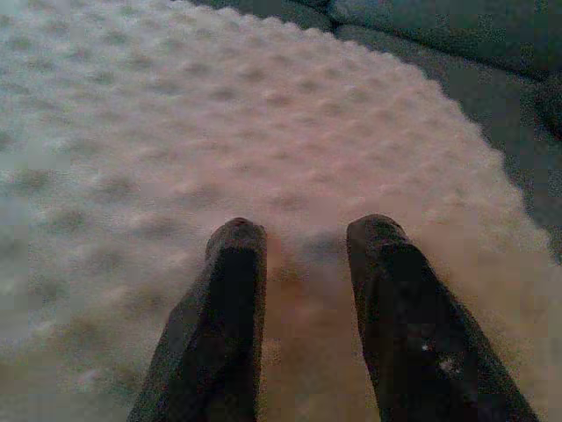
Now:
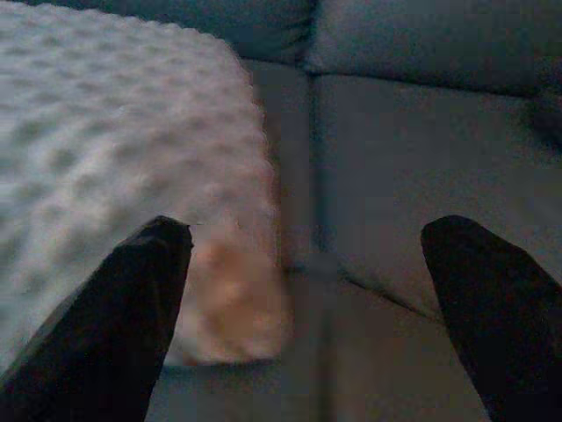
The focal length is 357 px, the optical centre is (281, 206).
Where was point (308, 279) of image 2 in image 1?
hidden
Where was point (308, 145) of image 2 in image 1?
hidden
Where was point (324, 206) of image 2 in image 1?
hidden
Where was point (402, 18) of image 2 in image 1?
out of view
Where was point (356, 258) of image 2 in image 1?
hidden
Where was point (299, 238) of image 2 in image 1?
hidden
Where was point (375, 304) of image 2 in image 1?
hidden
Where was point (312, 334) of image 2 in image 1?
hidden
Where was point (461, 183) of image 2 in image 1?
hidden
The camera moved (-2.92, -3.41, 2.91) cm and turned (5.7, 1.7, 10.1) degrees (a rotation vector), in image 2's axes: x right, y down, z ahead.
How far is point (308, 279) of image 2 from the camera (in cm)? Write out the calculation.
In image 1: hidden, so can't triangulate
Depth by eye ≈ 20.1 cm
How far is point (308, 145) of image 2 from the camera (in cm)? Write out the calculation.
In image 1: hidden, so can't triangulate
Depth by eye ≈ 28.3 cm
